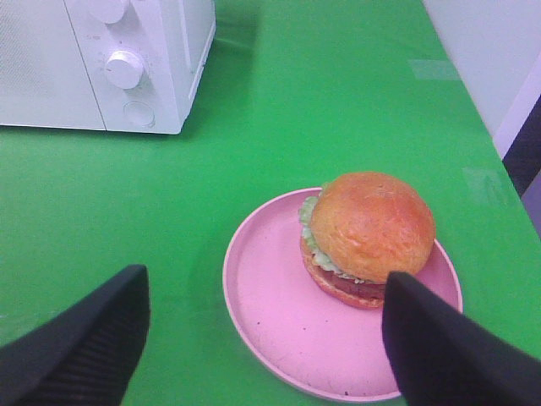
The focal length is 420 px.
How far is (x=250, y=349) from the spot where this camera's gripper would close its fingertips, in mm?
234

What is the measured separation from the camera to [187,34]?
0.509 metres

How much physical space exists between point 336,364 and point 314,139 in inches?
11.11

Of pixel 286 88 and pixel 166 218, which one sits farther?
pixel 286 88

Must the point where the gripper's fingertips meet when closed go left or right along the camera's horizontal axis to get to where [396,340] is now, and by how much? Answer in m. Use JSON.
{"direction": "right", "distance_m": 0.033}

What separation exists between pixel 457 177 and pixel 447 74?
0.220m

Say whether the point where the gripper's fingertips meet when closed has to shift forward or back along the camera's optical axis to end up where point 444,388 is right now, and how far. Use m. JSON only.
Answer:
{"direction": "back", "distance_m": 0.030}

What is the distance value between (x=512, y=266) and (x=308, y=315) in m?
0.207

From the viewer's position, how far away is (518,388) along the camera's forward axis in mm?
68

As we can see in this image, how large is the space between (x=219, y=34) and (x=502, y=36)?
42.2 cm

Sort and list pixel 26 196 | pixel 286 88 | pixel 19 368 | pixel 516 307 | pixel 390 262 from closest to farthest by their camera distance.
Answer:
1. pixel 19 368
2. pixel 390 262
3. pixel 516 307
4. pixel 26 196
5. pixel 286 88

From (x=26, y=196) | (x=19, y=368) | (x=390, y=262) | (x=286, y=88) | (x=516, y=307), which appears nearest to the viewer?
(x=19, y=368)

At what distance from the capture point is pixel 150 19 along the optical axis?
0.415 metres

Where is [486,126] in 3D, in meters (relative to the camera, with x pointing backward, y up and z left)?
(-0.571, 0.082, -0.289)

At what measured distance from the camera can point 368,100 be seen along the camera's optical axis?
1.948 feet

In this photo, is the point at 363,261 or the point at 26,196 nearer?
the point at 363,261

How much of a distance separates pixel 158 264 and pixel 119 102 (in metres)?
0.200

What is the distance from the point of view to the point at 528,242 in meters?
0.433

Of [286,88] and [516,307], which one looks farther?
[286,88]

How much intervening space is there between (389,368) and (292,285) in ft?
0.342

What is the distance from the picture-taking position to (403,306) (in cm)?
10.9

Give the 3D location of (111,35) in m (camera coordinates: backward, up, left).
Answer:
(-0.428, 0.153, 0.160)

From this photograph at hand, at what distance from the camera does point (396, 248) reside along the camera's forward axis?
1.024 feet

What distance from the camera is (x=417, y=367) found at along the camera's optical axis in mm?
102

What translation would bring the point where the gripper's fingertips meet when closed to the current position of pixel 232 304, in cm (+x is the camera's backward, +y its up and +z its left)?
(-23.7, -6.8, 3.3)

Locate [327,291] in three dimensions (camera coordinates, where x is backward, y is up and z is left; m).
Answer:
(-0.372, -0.091, -0.050)

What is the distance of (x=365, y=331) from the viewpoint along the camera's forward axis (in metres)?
0.360
